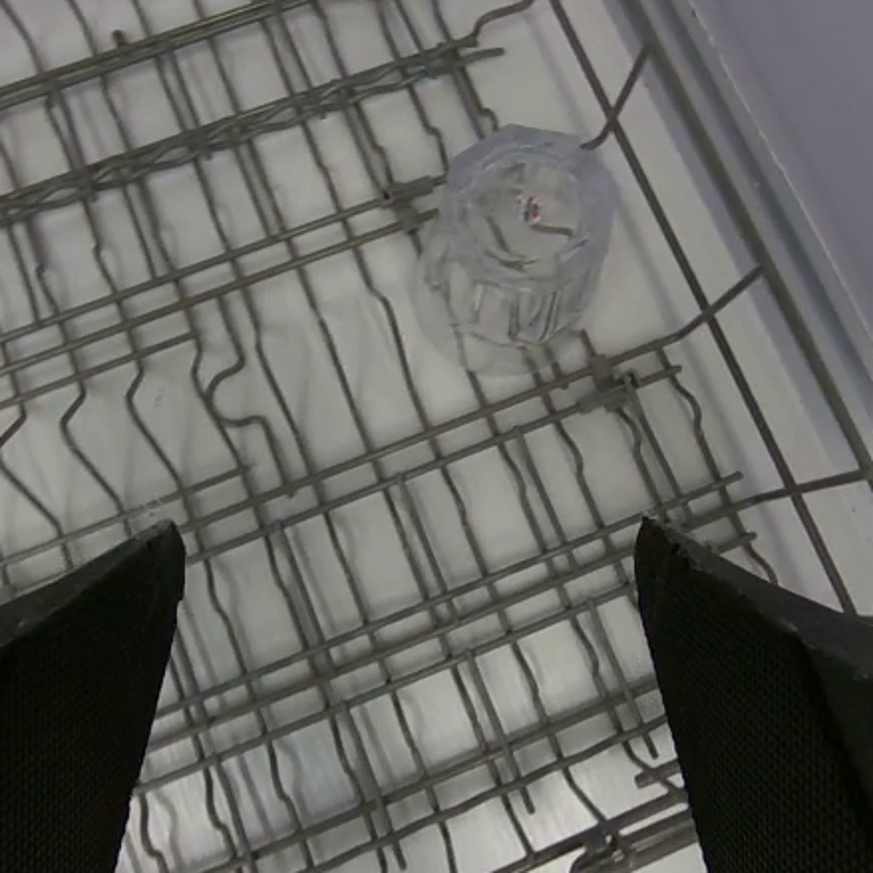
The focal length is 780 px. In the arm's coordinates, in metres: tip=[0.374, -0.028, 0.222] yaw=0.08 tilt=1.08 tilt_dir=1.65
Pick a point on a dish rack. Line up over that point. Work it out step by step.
Dish rack: at (279, 490)
Going straight down, the gripper lands at: (408, 575)
Gap right in the image ~ -0.059 m
Gap up in the image ~ 0.038 m
Image right, in the arm's axes = (cos(yaw), sin(yaw)) = (cos(0.08), sin(0.08)) = (0.997, 0.080)
Image up, in the arm's axes = (-sin(yaw), cos(yaw)) = (-0.080, 0.997)
Move = gap right * image right + gap up * image up = -0.059 * (0.997, 0.080) + 0.038 * (-0.080, 0.997) = (-0.062, 0.033) m
New position = tip + move = (0.374, -0.028) + (-0.062, 0.033) = (0.312, 0.005) m
Length of the move = sqrt((-0.062)**2 + 0.033**2) = 0.070 m
Lined up before the move (within 0.02 m)? 0.070 >= 0.02, so no
